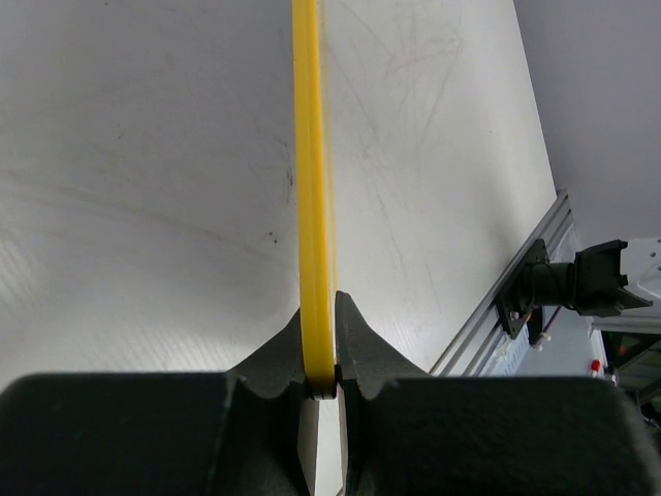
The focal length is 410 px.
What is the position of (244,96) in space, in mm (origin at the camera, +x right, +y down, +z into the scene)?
(-62, -109, 279)

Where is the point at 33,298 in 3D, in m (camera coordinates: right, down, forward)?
(-0.143, 0.021, 0.191)

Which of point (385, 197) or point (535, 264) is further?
point (535, 264)

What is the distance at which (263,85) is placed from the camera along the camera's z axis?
291 millimetres

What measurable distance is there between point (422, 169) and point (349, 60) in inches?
5.29

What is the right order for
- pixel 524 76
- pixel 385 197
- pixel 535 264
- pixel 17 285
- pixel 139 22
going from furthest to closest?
pixel 524 76
pixel 535 264
pixel 385 197
pixel 139 22
pixel 17 285

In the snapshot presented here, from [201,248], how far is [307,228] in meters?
0.192

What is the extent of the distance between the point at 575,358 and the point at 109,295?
32.23 inches

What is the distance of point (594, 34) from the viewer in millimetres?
673

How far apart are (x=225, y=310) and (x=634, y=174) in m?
0.791

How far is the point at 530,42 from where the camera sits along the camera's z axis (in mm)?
731

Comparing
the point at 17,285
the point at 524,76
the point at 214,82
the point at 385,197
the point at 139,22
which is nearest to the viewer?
the point at 17,285

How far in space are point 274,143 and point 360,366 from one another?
241mm

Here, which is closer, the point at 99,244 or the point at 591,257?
the point at 99,244

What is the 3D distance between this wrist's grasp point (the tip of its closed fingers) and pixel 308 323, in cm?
7.1

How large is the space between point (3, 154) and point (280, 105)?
173 mm

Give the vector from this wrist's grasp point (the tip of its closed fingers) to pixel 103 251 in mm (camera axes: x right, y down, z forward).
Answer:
(-120, -19, 64)

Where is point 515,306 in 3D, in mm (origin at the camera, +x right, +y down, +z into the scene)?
(254, 72, 562)

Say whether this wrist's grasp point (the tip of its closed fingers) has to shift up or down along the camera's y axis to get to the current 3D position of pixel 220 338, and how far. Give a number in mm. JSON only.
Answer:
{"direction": "down", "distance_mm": 36}

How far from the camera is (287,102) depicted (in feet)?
1.001

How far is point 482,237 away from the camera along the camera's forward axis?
516 millimetres

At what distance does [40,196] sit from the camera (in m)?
0.196

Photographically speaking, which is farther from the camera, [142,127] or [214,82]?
[214,82]

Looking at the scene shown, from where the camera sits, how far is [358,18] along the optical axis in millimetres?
366

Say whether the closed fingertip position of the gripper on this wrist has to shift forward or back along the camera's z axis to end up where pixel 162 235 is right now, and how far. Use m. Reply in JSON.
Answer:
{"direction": "forward", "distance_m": 0.086}

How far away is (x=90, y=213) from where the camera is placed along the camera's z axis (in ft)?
0.689

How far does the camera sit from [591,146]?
0.745 m
